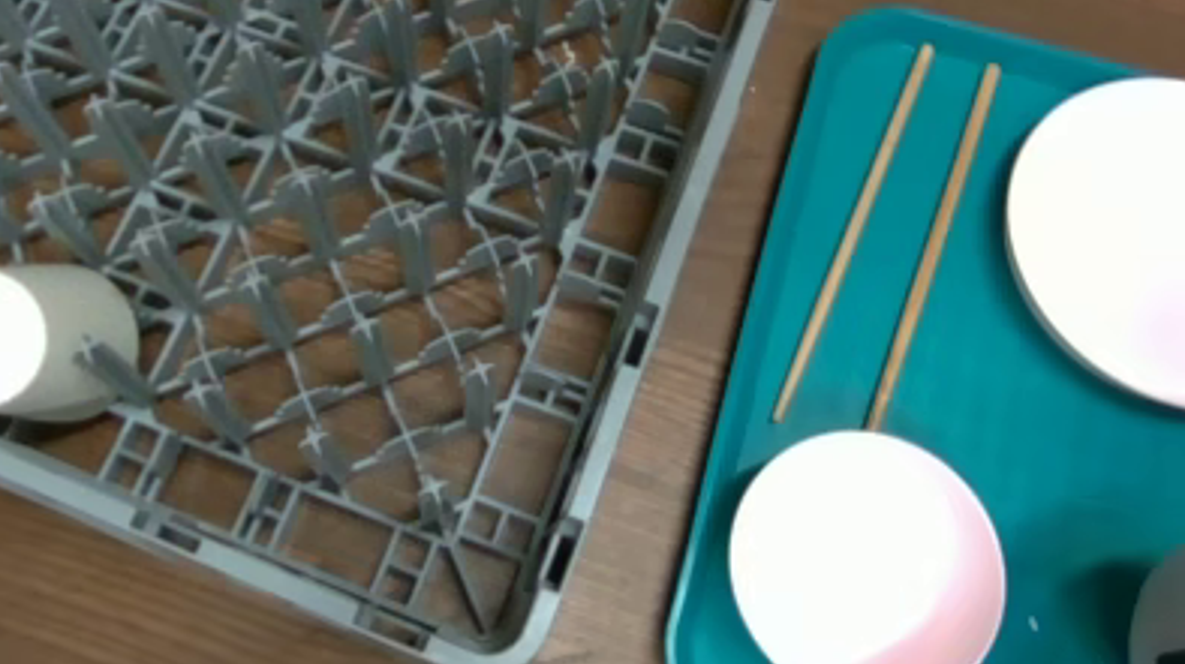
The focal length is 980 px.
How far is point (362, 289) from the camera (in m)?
0.503
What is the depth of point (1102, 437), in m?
0.488
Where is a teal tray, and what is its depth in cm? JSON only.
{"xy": [1111, 479], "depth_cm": 48.2}
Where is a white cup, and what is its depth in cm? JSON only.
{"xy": [7, 319], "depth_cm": 39.1}
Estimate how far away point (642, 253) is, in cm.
48.6
